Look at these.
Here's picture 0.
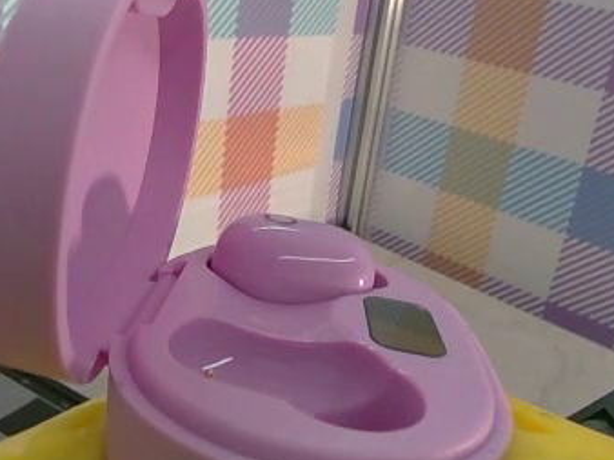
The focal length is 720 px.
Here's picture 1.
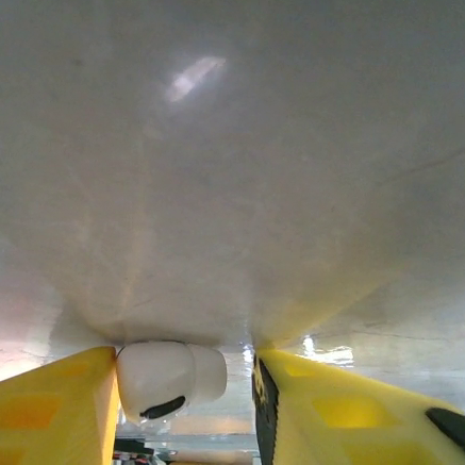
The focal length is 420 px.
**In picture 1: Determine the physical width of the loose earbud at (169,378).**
13 millimeters, roughly.

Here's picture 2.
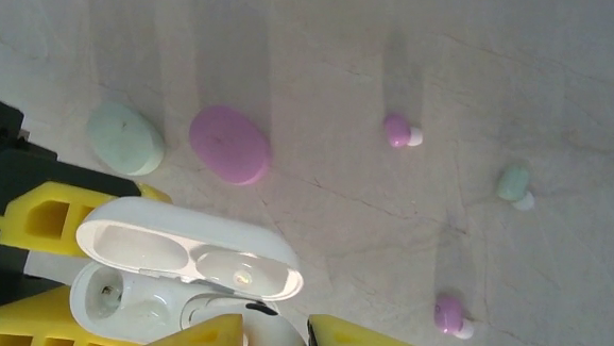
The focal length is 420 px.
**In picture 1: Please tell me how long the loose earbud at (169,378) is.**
Around 22 millimeters, longest side.

